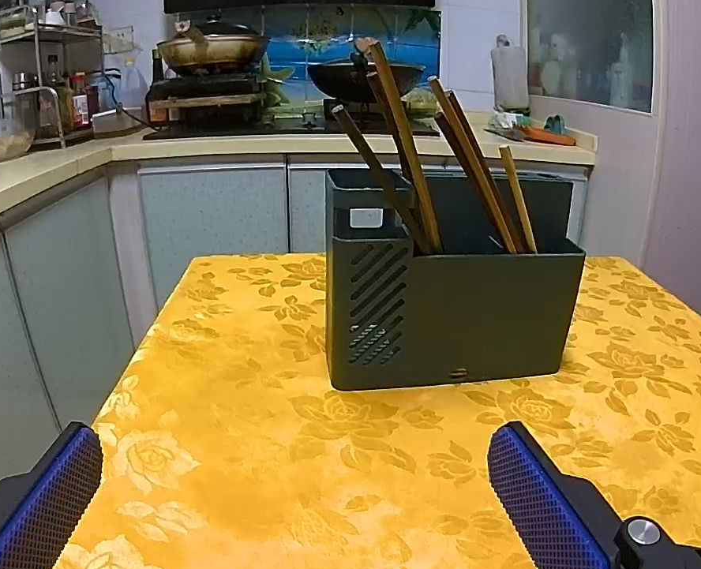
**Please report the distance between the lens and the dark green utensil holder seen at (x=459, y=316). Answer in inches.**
14.5 in.

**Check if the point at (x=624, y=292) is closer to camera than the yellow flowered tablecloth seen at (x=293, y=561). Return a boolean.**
False

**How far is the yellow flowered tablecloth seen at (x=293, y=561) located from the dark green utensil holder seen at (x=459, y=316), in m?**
0.216 m.

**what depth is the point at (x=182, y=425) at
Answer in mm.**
334 mm.

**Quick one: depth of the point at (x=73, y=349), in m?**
0.915 m.

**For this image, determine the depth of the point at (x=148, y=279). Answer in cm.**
118.5 cm.

